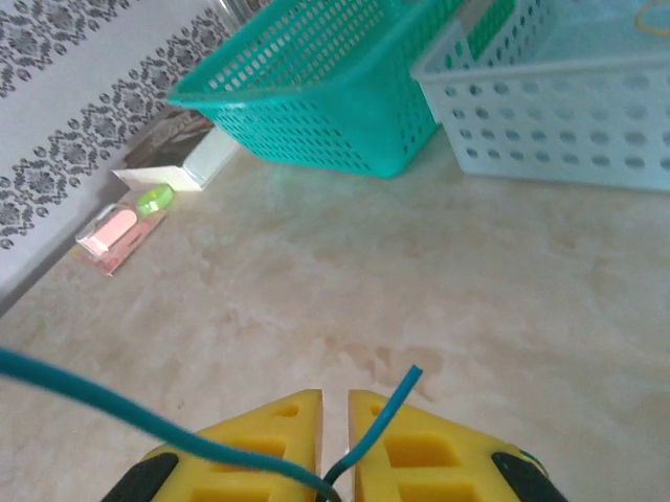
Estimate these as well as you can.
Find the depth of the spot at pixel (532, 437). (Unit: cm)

16.9 cm

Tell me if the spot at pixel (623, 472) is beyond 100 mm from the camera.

yes

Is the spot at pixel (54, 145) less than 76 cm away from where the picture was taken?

yes

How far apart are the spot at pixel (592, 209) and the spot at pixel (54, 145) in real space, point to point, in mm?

645 mm

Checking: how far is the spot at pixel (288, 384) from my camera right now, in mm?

243 mm

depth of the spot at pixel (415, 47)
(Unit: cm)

25.3 cm

